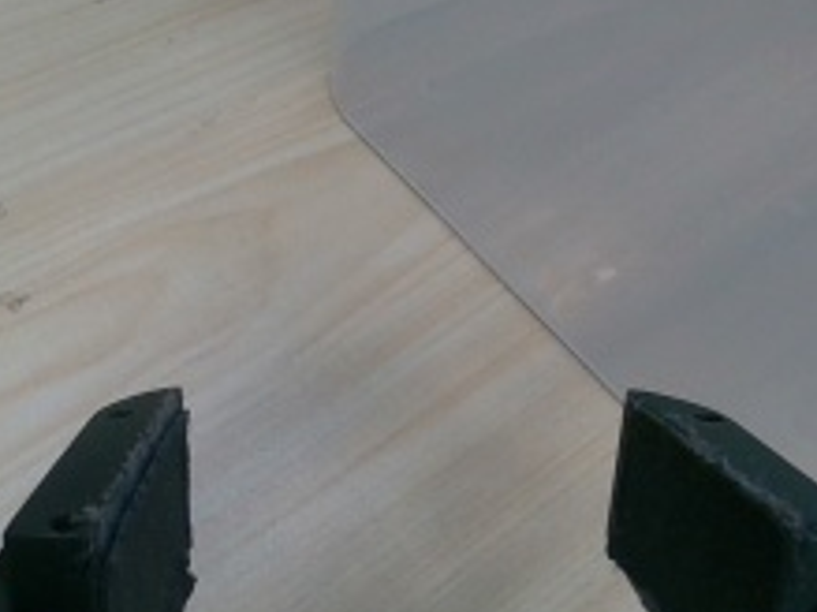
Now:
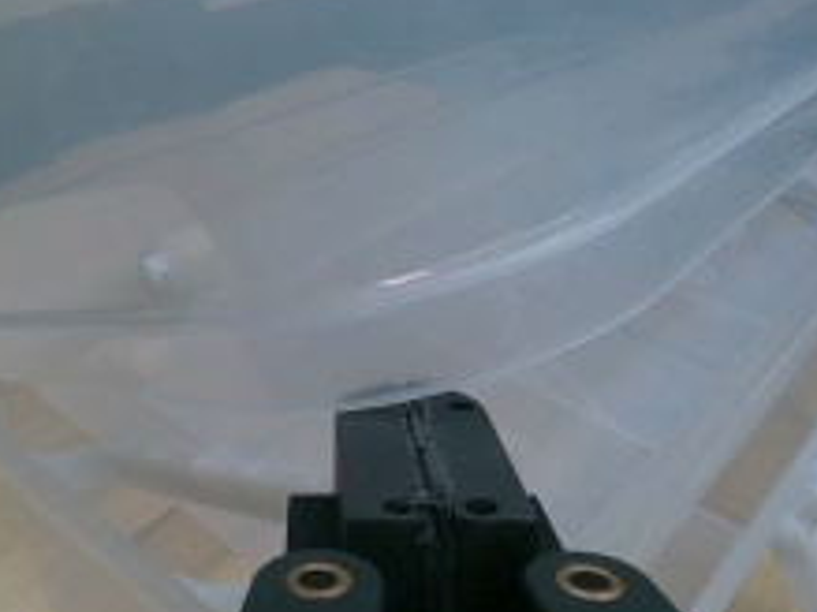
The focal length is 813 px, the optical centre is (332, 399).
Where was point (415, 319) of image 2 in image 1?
out of view
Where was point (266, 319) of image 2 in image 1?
out of view
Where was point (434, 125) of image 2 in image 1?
out of view
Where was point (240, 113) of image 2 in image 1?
out of view
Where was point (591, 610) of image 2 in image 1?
on the gripper
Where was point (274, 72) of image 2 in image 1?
out of view
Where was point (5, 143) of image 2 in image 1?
out of view
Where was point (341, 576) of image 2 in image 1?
on the gripper
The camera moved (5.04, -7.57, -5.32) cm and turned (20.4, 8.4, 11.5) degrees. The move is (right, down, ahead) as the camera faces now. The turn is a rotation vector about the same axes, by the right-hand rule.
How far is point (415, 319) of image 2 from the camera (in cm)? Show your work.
In image 1: out of view, so can't triangulate
Estimated depth ≈ 11.8 cm
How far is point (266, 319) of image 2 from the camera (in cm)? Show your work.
In image 1: out of view, so can't triangulate
Estimated depth ≈ 12.4 cm
